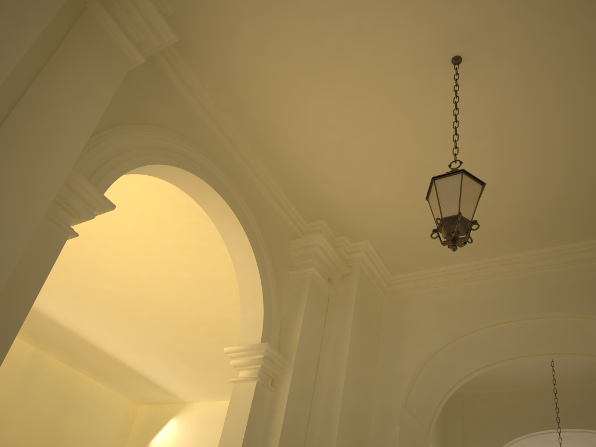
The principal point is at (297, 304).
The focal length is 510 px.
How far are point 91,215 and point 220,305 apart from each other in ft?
20.8

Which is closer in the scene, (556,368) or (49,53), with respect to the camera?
(49,53)

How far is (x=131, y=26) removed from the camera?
4.93 metres

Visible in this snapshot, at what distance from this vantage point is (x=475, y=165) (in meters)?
6.41

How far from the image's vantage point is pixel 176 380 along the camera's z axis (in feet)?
48.6

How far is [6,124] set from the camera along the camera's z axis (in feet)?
12.1

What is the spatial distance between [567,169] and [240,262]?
423 cm

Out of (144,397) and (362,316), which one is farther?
(144,397)

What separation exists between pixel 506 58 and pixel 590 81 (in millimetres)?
916

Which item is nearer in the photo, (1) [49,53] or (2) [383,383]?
(1) [49,53]

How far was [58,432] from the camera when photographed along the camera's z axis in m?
14.8

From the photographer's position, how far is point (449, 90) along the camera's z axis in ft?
18.4

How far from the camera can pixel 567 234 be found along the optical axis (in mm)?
7146

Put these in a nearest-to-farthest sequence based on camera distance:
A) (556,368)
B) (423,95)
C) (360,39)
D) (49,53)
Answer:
(49,53) < (360,39) < (423,95) < (556,368)

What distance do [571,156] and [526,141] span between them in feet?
1.96

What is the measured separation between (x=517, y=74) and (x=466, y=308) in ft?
11.5

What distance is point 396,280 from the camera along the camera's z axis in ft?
28.2

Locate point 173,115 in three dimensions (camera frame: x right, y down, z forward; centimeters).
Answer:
(-141, -215, 578)

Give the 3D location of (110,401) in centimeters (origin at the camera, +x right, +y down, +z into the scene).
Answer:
(-606, 314, 1647)

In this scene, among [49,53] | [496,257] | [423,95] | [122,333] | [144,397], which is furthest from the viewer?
[144,397]

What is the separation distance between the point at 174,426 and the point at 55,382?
3.74 meters

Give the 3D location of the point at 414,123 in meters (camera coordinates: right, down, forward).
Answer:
(1.38, -2.15, 6.04)

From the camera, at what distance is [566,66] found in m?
5.18
